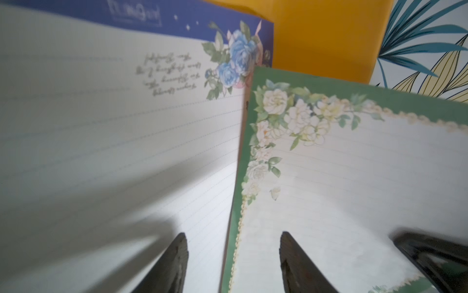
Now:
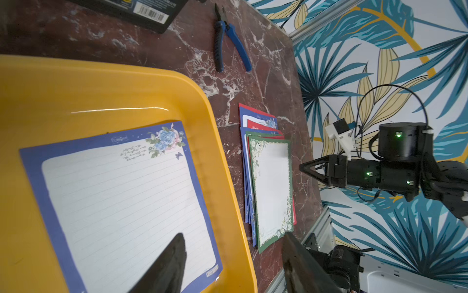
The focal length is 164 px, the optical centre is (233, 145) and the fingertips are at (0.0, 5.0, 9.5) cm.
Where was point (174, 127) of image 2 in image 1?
[260, 33]
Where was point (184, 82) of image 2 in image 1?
out of view
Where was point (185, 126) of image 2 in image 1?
[277, 42]
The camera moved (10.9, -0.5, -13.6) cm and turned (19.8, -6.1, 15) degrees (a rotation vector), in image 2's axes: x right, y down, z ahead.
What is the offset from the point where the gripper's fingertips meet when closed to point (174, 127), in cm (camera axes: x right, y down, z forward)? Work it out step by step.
Match in image 1: (260, 33)
Lens distortion: small
Without the rotation = (260, 33) rotated by (-19.8, 6.1, -15) degrees = (253, 97)
Shift in x = 253 − 174 = 79 px
Pixels from centre = 253 − 233 = 20 px
Depth = (focal length × move right − pixels from centre × move ahead) ÷ shift = (164 × 10.9 − 20 × (-13.6)) ÷ 79 = (1787.6 − (-272)) ÷ 79 = 2059.6 ÷ 79 = 26.1 cm
Right of the camera ≈ -9.5 cm
Down from the camera ≈ -2.7 cm
Offset = (right, down, depth) − fingertips = (-9.5, -2.7, 26.1) − (0.0, 5.0, 9.5) = (-9.5, -7.7, 16.6) cm
Between the fingers? no
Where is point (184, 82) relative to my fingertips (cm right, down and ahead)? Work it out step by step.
Match in image 1: out of view, so can't triangulate
Estimated depth ≈ 21.3 cm
Right of the camera ≈ -6.4 cm
Down from the camera ≈ -7.7 cm
Offset = (right, down, depth) − fingertips = (-6.4, -7.7, 21.3) − (0.0, 5.0, 9.5) = (-6.4, -12.7, 11.8) cm
Between the fingers? no
